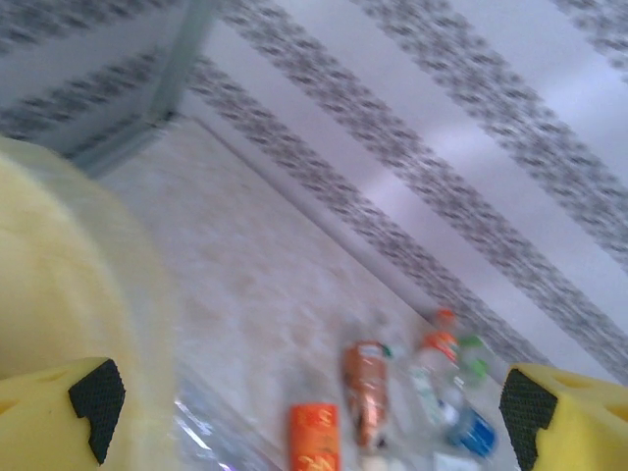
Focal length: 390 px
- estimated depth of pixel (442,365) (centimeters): 61
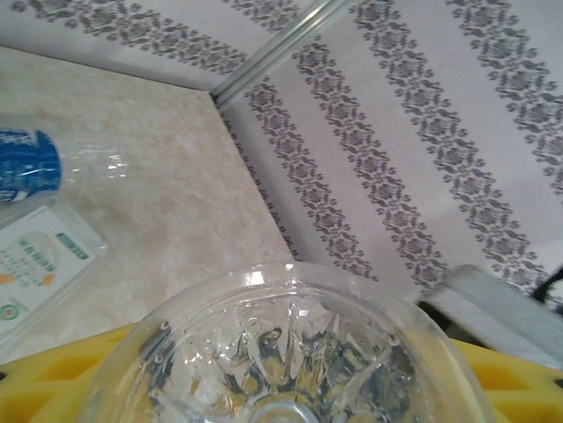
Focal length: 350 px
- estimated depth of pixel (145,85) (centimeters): 56
